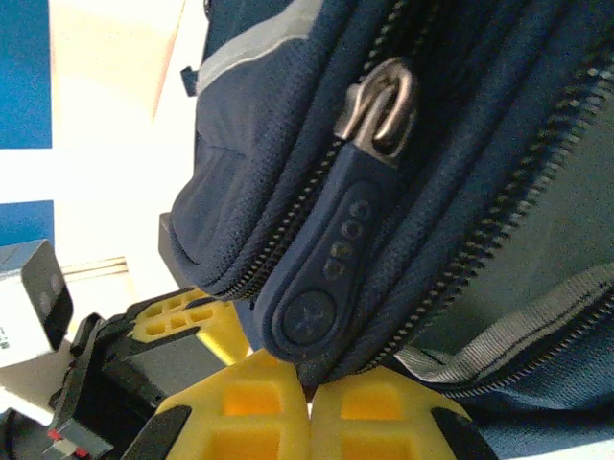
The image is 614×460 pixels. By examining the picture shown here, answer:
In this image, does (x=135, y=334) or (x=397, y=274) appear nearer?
(x=397, y=274)

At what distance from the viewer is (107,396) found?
17.5 cm

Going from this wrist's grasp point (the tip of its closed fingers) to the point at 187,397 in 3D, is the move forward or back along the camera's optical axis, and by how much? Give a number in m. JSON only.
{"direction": "back", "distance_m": 0.027}

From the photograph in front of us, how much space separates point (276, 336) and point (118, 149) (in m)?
0.600

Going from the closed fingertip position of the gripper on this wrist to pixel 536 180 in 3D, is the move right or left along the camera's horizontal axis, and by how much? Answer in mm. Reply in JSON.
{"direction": "right", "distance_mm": 35}

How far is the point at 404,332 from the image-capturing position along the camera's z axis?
7.0 cm

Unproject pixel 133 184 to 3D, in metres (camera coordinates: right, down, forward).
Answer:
(-0.300, -0.080, 0.658)

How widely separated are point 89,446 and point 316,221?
0.162 m

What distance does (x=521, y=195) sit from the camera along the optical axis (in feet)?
0.195

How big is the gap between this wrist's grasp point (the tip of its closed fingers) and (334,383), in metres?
0.023

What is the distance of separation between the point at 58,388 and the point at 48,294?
0.052 metres

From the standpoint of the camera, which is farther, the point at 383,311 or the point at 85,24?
the point at 85,24

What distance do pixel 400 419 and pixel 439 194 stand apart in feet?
0.122

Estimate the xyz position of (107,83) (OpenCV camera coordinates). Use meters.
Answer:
(-0.248, -0.184, 0.471)

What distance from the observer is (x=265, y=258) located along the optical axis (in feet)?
0.232

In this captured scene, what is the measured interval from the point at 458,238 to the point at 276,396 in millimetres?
44

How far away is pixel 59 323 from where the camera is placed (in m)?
0.182

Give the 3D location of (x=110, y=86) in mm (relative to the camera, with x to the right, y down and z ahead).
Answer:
(-247, -182, 474)

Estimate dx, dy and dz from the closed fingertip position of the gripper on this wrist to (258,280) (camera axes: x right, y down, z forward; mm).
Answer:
(-10, -24, -21)

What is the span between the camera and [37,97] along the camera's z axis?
1.468 ft

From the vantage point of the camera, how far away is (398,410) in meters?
0.067

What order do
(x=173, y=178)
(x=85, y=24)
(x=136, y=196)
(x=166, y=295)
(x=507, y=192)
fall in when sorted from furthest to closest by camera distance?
(x=136, y=196), (x=173, y=178), (x=85, y=24), (x=166, y=295), (x=507, y=192)

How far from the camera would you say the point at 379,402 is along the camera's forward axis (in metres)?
0.072

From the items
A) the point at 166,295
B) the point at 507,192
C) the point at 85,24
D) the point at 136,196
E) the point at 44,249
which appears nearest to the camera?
the point at 507,192

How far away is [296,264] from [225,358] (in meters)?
0.145

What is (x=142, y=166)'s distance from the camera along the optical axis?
62.2 cm
